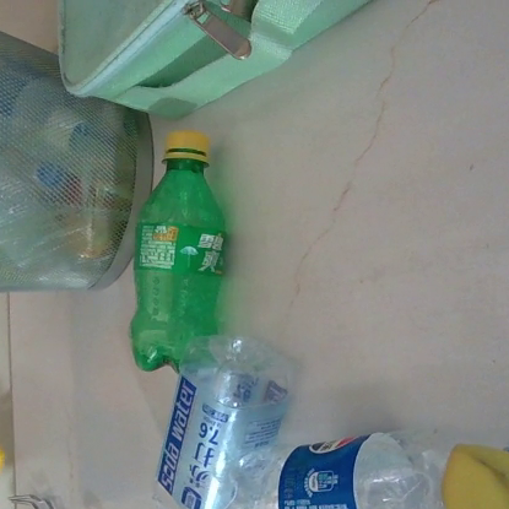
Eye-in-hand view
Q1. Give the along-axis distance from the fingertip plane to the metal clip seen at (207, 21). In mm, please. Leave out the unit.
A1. 210

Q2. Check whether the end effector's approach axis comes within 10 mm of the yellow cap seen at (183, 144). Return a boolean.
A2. false

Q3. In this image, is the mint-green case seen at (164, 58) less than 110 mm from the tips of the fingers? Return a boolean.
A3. false

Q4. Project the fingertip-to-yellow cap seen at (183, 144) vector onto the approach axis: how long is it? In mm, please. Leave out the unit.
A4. 259

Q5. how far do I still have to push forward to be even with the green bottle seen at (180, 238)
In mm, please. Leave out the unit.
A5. 219

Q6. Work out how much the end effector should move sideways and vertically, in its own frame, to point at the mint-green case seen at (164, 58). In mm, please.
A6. 24 left; 70 up

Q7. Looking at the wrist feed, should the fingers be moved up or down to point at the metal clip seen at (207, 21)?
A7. up

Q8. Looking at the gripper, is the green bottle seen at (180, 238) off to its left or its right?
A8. left

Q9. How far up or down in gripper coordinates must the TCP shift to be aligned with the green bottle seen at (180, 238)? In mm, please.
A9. 33 down

